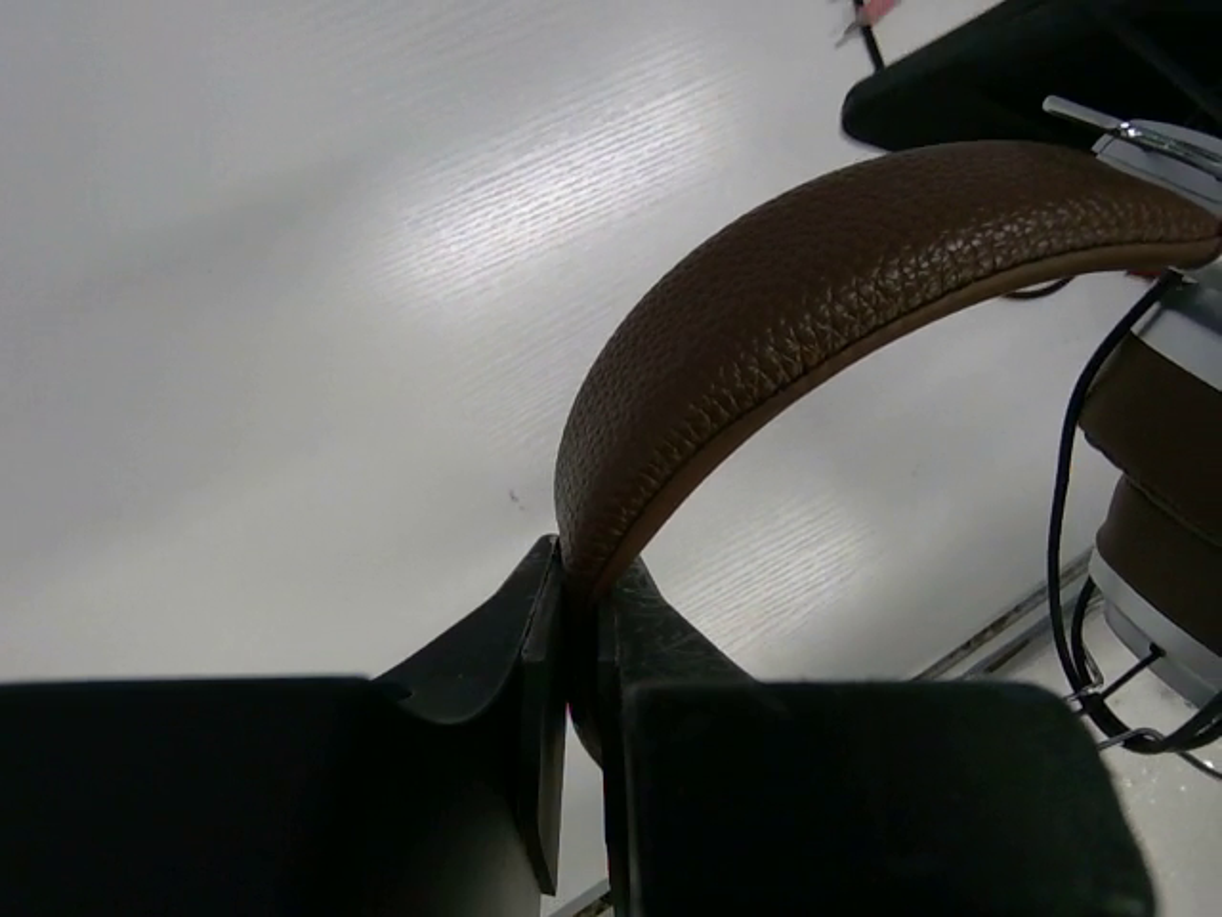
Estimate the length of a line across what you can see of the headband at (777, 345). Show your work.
Real size ≈ 8.8 cm
Edges: (556, 466), (1106, 166)
Size in the image = sqrt((1106 - 556)^2 + (466 - 166)^2) = 626 px
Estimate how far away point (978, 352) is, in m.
0.410
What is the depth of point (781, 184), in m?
0.383
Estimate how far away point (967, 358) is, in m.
0.408
